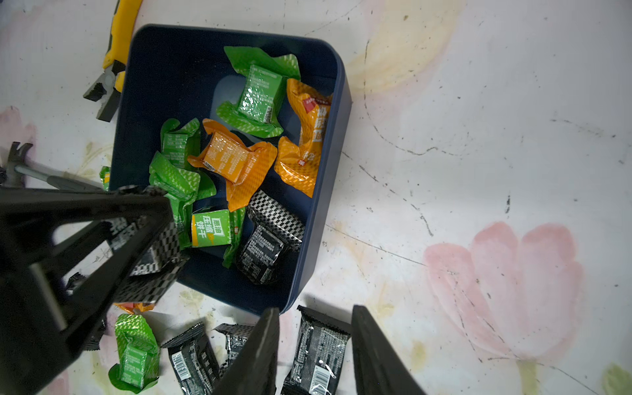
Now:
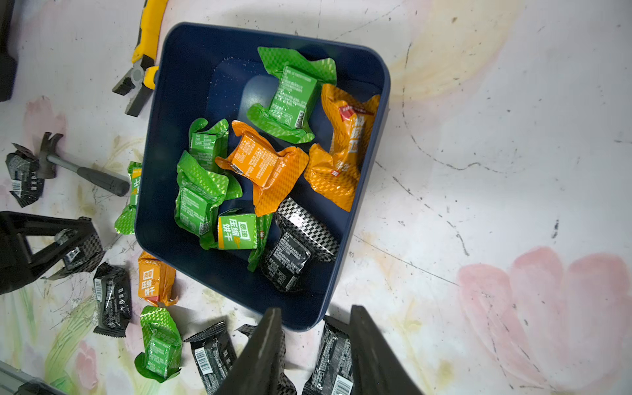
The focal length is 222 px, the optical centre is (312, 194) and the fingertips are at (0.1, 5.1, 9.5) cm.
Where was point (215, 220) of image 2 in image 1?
[189, 218]
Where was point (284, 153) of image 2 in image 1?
[255, 148]
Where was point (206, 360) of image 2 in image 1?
[184, 364]
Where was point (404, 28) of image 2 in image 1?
[361, 27]
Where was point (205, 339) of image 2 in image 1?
[183, 343]
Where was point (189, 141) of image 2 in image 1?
[161, 142]
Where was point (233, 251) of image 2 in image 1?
[207, 249]
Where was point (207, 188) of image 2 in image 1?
[179, 186]
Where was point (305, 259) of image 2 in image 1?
[278, 250]
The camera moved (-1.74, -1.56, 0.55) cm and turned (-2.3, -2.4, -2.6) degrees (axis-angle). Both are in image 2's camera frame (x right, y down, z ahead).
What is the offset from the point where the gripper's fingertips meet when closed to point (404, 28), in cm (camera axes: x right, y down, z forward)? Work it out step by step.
Same point in image 1: (361, 27)
Lens distortion: small
With the camera's turn undone = (361, 27) rotated by (2.3, 2.4, 2.6) degrees = (381, 13)
Disparity in x = 381 - 404 = -23 px
Pixels from centre = 381 - 312 = 69 px
Depth = (focal length × move right - pixels from centre × move ahead) / disparity = (222 × (-1.74) - 69 × 0.55) / (-23) = (-386.28 - 37.95) / (-23) = -424.23 / (-23) = 18.4 cm
Right of the camera ≈ 7.7 cm
Down from the camera ≈ -12.8 cm
From the fingertips = (right, down, depth) - fingertips = (7.7, -12.8, 18.4) - (0.1, 5.1, 9.5) = (7.6, -17.9, 8.9) cm
Would closing now pinch that exact spot? no
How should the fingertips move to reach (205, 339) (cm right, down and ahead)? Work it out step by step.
Same point in image 1: (183, 343)
Lens distortion: small
With the camera's turn undone = (183, 343) rotated by (2.3, 2.4, 2.6) degrees = (192, 322)
Disparity in y = 322 - 339 = -17 px
Pixels from centre = 322 - 194 = 128 px
Depth = (focal length × move down - pixels from centre × move ahead) / disparity = (222 × (-1.56) - 128 × 0.55) / (-17) = (-346.32 - 70.4) / (-17) = -416.72 / (-17) = 24.5 cm
Right of the camera ≈ -11.8 cm
Down from the camera ≈ 15.1 cm
From the fingertips = (right, down, depth) - fingertips = (-11.8, 15.1, 24.5) - (0.1, 5.1, 9.5) = (-11.9, 10.0, 15.0) cm
Would closing now pinch that exact spot? no
